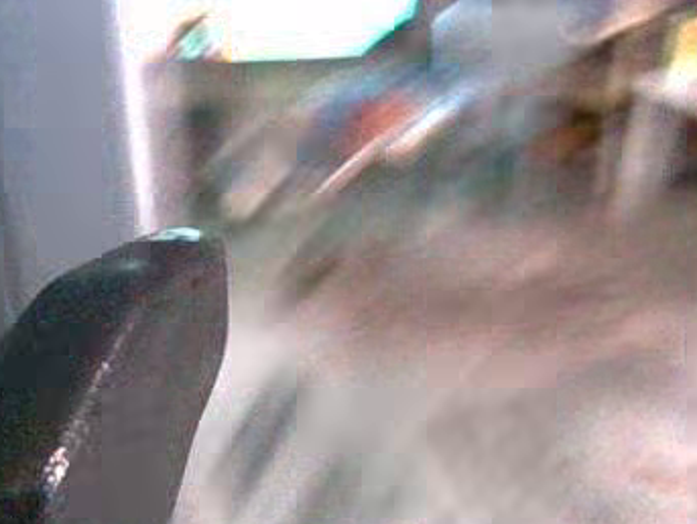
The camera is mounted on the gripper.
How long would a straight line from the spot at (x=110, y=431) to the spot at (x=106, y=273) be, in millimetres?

~18 millimetres

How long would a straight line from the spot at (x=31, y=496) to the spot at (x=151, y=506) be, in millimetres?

~20 millimetres

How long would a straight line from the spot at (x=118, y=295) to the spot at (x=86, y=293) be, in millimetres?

~3 millimetres

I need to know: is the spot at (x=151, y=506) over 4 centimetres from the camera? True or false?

True

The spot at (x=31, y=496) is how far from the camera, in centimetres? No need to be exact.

~6 centimetres

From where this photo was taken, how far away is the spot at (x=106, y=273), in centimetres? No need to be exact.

~8 centimetres

